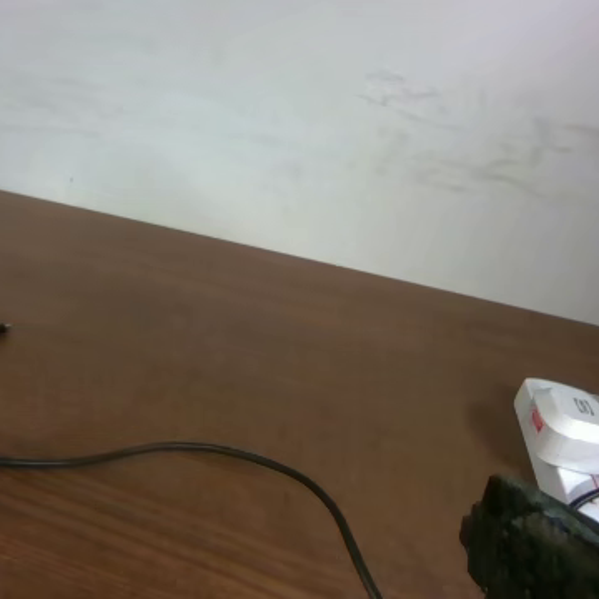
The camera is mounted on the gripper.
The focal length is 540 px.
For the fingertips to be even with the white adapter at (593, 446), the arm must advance 185 mm.
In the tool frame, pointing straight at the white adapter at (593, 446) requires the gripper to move down.
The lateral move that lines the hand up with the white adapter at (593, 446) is 220 mm right.
